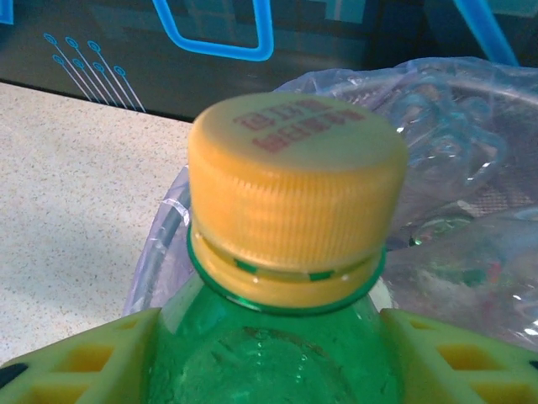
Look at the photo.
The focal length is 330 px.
If the camera swivels sideways, in which direction, left or right, does the bin at pixel <471, 88> get centred before it is lost?
Answer:
right
If the hand sits mid-frame, which side of it, left or right, has more room to spare because of the bin at pixel <471, 88>?
Answer:
left
